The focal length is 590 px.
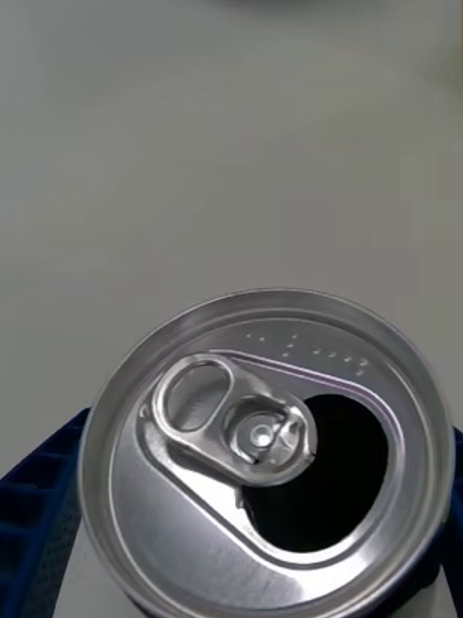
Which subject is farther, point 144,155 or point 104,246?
point 144,155

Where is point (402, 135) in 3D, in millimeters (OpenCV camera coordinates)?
(89, -90, 298)

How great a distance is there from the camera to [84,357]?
229 mm

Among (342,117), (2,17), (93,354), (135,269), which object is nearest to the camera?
(93,354)

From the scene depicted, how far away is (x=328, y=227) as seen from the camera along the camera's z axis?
0.26 m

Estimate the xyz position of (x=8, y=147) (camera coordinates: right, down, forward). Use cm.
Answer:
(-13.4, -9.7, 34.7)

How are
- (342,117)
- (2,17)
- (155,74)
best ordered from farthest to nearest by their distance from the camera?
(2,17)
(155,74)
(342,117)

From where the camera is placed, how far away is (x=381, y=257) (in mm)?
241

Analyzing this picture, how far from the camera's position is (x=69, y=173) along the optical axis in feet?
1.04

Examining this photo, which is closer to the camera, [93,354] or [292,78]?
[93,354]

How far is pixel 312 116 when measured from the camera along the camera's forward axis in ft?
1.06

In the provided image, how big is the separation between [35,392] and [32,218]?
0.360 feet

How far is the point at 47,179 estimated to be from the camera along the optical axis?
12.51 inches

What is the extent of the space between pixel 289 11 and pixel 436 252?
0.28 metres

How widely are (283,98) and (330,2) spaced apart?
14.5cm

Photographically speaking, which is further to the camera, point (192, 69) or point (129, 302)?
point (192, 69)

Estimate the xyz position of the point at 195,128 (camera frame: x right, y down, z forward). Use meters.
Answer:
(-0.021, -0.104, 0.333)

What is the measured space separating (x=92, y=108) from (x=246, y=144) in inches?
4.61

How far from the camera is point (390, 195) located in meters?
0.27

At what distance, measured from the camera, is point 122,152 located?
326 mm

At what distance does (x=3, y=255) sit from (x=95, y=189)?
0.06 m

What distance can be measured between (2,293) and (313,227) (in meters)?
0.14

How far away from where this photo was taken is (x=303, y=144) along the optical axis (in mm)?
305
